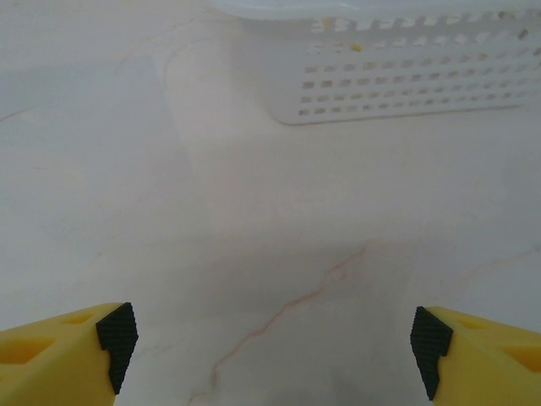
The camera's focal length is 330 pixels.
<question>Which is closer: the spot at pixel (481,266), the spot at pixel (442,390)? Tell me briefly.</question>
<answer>The spot at pixel (442,390) is closest.</answer>
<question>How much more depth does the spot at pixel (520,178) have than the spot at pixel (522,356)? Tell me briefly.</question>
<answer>13.5 cm behind.</answer>
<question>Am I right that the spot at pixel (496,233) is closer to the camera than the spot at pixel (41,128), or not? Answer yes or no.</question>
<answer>Yes.</answer>
